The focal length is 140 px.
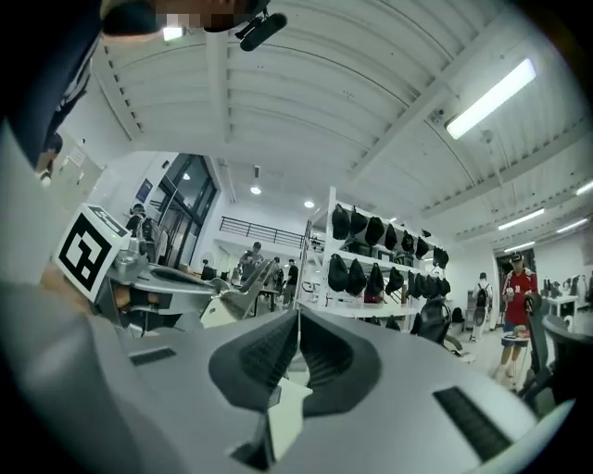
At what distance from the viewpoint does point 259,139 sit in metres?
1.69

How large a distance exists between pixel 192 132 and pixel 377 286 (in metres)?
2.89

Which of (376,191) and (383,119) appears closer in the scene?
(383,119)

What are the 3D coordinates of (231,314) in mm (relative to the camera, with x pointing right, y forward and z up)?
(-84, 150, -94)

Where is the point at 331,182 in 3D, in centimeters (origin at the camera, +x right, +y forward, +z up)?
(49.2, 204.5, 85.0)

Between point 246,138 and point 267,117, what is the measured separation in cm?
47.8

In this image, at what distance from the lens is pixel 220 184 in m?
5.55

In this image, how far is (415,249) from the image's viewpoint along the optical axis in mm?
1313

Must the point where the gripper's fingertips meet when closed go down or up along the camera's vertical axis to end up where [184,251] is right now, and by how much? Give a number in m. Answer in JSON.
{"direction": "down", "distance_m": 0.465}

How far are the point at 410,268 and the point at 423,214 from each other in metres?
2.16

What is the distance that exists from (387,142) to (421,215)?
2.11 m

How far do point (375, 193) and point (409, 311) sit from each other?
191.3 centimetres

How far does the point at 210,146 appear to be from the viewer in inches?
62.66

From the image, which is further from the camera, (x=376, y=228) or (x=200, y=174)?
(x=200, y=174)

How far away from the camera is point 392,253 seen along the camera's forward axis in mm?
1402

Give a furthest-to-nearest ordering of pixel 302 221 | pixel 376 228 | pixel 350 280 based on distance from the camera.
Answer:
pixel 302 221 > pixel 376 228 > pixel 350 280

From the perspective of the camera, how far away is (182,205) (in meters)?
3.76

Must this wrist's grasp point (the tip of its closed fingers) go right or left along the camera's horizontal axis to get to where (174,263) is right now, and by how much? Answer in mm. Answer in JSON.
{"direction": "left", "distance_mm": 4375}

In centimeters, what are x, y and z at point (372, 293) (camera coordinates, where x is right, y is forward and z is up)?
(56.1, 95.4, -42.8)

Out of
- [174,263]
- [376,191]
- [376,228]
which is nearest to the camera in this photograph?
[376,228]

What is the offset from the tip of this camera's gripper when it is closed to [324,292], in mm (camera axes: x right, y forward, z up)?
(178, 789, -311)

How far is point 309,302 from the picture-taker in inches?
44.74

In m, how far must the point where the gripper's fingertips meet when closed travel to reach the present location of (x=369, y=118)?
1.93

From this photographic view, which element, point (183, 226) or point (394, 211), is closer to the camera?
point (394, 211)

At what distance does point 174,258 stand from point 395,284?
232.51 inches

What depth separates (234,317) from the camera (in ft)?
0.49

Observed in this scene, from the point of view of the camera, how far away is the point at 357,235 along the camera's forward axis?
1223 mm
